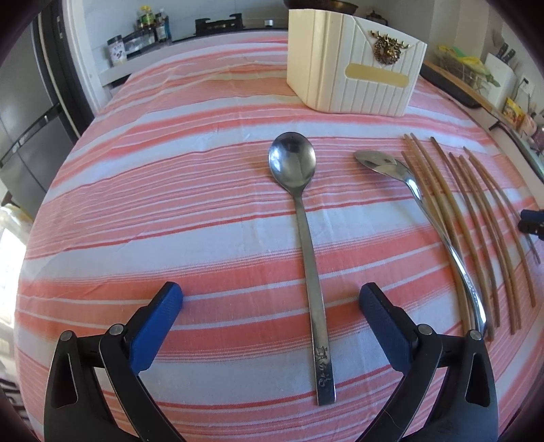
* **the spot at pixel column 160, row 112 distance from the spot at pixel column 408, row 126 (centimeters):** 32.7
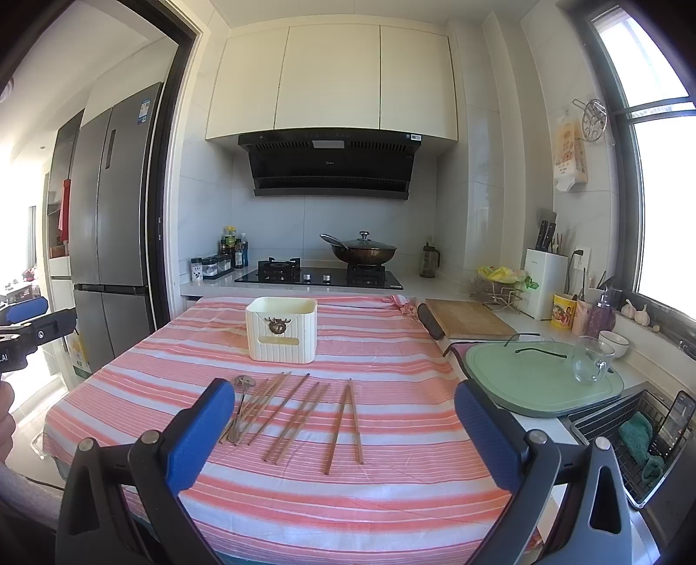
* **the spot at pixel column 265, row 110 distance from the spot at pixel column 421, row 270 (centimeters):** 119.9
